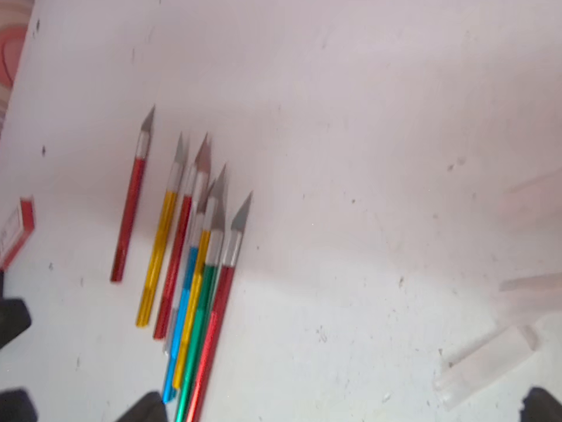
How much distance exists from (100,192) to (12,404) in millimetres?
250

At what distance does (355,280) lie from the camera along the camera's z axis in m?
0.203

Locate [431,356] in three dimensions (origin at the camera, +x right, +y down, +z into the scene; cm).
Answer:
(6.8, 6.1, 17.1)

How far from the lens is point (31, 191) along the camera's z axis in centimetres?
49.4

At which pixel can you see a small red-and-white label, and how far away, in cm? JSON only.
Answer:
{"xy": [16, 227], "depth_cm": 48.0}

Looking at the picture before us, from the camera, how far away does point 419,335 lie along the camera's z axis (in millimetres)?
176

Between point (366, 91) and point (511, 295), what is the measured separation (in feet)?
0.409

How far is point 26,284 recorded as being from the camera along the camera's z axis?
0.462 m

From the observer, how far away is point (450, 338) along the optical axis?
0.547 feet

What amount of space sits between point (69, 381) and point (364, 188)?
308mm

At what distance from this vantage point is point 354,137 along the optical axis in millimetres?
215

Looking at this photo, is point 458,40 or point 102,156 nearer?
point 458,40

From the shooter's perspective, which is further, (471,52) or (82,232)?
(82,232)

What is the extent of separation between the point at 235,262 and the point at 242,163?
62mm

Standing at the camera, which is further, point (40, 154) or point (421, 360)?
point (40, 154)

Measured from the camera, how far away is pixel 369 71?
21.5 centimetres

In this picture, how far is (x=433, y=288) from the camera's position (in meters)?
0.174

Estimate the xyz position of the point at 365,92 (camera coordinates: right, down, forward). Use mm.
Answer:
(49, -63, 214)
